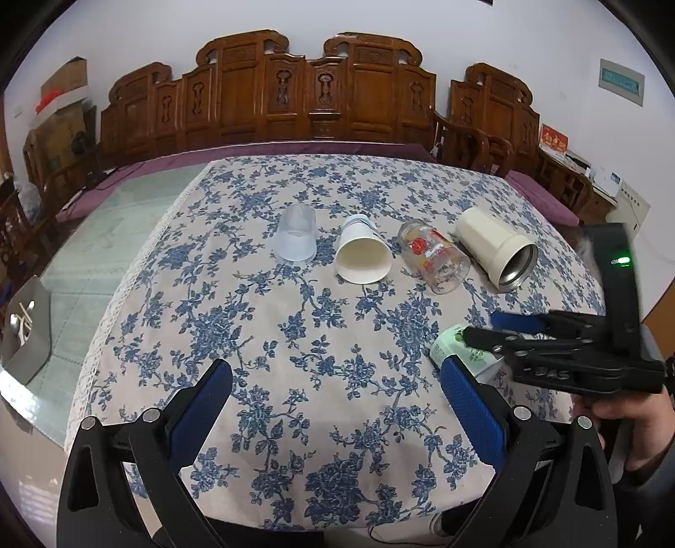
- Which of these is closer to the viewer: the carved wooden bench seen at (269, 92) or the paper cup seen at (362, 254)?
= paper cup
- What is the depth value of the spot at (417, 248) (inches)? Digits only.
= 13.1
- Measure the straight-line distance from the metal-lined mug seen at (498, 253) to the spot at (256, 124). Give it in inches. Digits only.
= 52.1
- Please report the distance between the lens and the tabletop seen at (295, 328). Give it in inches. Digits only.
= 11.2
- Give the depth of the metal-lined mug seen at (498, 253) relative to the camera. Give it in inches. Digits only.
= 12.2
- The spot at (190, 425) is how far from the camera (inches)? Digits only.
= 2.7
